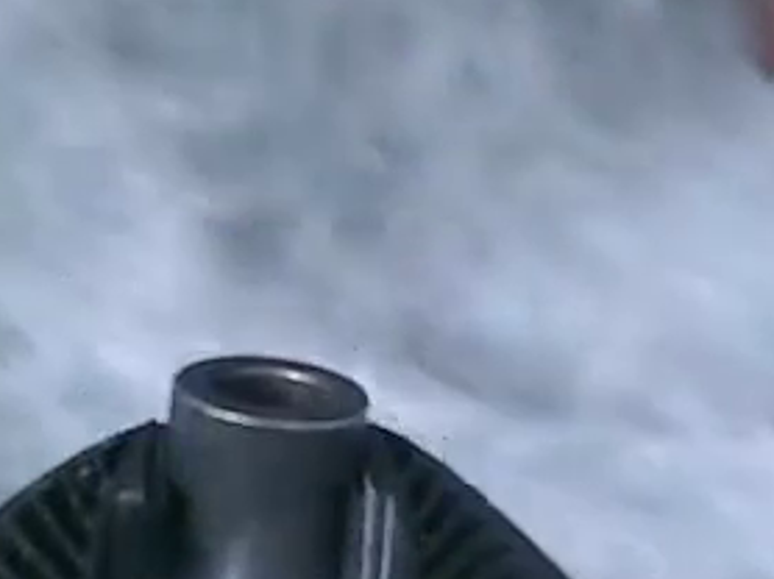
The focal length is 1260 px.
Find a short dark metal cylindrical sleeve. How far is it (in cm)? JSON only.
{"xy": [263, 455], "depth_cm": 10.9}
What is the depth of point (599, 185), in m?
0.155
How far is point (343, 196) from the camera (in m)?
0.156
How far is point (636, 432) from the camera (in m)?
0.175
